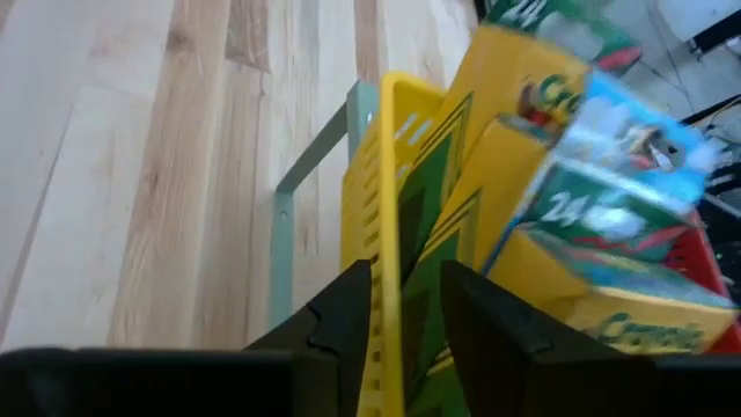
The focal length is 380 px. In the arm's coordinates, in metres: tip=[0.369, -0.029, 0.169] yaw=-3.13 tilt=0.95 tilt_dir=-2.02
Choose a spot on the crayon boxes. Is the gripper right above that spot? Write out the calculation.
Crayon boxes: pixel (556, 209)
Going straight down, the gripper lands at: (242, 341)
Gap right in the image ≈ 0.021 m
Gap up in the image ≈ 0.012 m
Image right, in the arm's axes = (cos(yaw), sin(yaw)) = (cos(-3.13), sin(-3.13)) = (-1.000, -0.012)
Image up, in the arm's axes = (-sin(yaw), cos(yaw)) = (0.012, -1.000)
Move = gap right × image right + gap up × image up = 0.021 × (-1.000, -0.012) + 0.012 × (0.012, -1.000) = (-0.021, -0.012) m
Goal = tip + move = (0.369, -0.029) + (-0.021, -0.012) = (0.348, -0.041) m
Distance to move = √((-0.021)² + (-0.012)²) = 0.024 m
Lined up (within 0.02 m)? 0.024 ≥ 0.02, so no
